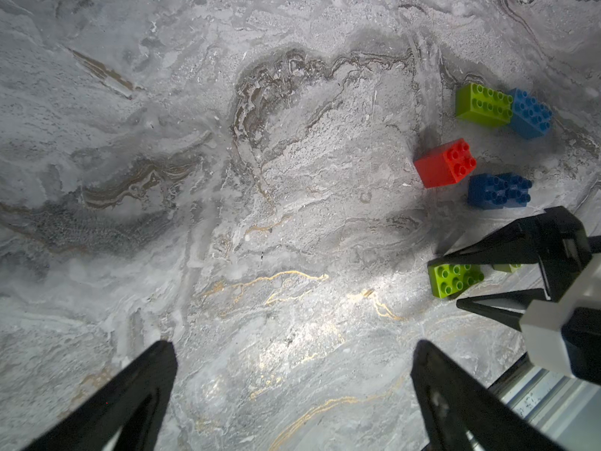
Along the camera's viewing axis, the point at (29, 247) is 17 centimetres out.
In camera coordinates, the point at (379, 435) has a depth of 26 centimetres.
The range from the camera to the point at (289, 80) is 23 centimetres.
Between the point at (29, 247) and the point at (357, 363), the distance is 28 centimetres.
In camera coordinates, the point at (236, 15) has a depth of 22 centimetres.
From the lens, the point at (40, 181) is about 17 centimetres away.
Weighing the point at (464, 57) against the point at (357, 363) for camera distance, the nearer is the point at (357, 363).
